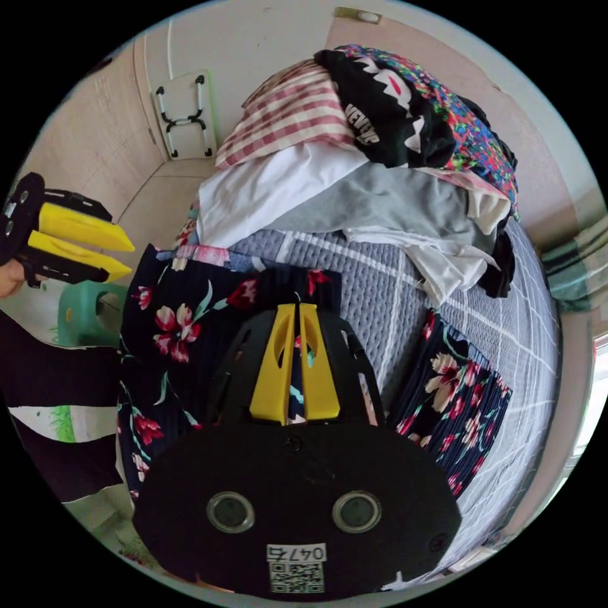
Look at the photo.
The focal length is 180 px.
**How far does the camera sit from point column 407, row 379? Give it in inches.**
Depth: 7.3 in.

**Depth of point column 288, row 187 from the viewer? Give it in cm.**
It's 17.1 cm away.

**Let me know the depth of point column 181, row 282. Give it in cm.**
Close to 16.0 cm.

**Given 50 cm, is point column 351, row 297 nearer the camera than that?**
Yes.

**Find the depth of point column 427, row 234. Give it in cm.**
I'd say 21.2 cm.

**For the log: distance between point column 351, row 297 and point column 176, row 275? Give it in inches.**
About 7.7 in, straight-line.

